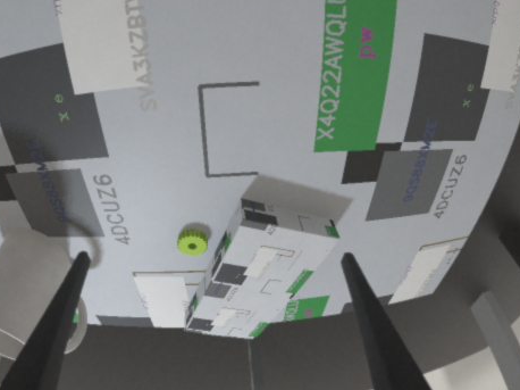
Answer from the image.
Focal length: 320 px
Do I correct left or right to get aligned with the box seen at [258, 268]?
Answer: Right.
Would the box seen at [258, 268] remain out ahead of the end effector after it moves 6 centimeters forward? True or false?
Answer: True.
Would the gripper have to move left or right to meet the gear seen at [192, 242]?
Answer: Left.
Which is closest to the gripper fingers — the spot at [132, 85] or the mug seen at [19, 292]?
Answer: The spot at [132, 85].
State the lateral offset of the spot at [143, 168] with respect to the gripper tips.
Answer: Left 5.7 centimeters.
How far must I push the gripper forward so the fingertips line up with the gear seen at [192, 242]?
Answer: 11.3 centimeters.
